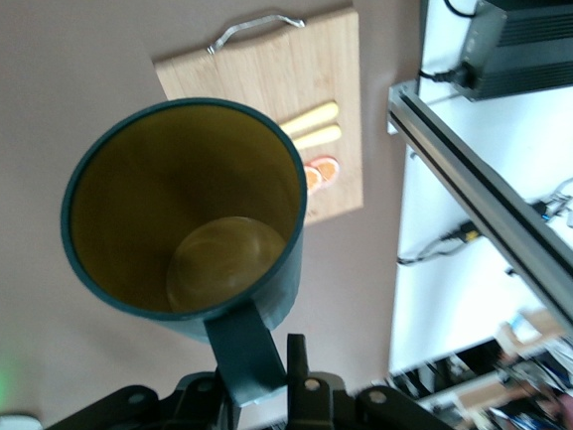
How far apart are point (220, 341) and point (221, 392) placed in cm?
1.7

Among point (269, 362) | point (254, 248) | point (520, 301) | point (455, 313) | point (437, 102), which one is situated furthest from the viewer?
point (520, 301)

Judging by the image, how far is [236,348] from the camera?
0.111 metres

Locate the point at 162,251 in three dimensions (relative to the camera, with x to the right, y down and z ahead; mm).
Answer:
(-59, 18, 184)

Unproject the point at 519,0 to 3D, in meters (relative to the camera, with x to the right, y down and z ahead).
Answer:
(0.292, -0.268, 0.483)

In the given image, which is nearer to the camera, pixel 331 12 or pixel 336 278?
pixel 331 12

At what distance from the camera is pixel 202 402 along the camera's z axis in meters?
0.108

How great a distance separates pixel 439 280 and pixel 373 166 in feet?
1.700

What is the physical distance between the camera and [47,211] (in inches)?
20.73

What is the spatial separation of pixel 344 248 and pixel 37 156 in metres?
0.542

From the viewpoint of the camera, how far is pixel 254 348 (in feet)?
0.364

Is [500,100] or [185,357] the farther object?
[185,357]

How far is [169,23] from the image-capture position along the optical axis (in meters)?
0.413

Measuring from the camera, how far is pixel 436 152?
472mm

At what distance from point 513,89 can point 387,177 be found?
22.5 cm

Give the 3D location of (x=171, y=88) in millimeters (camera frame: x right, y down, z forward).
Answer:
(-132, -144, 445)

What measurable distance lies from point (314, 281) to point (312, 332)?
23.5cm

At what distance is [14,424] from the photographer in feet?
2.823

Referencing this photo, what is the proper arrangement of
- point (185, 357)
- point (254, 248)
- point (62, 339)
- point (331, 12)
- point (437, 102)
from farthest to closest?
point (185, 357)
point (62, 339)
point (437, 102)
point (331, 12)
point (254, 248)

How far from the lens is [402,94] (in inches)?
21.60

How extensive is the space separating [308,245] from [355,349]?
1.899ft

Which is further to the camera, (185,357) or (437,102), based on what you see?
(185,357)

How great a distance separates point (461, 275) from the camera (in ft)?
3.383
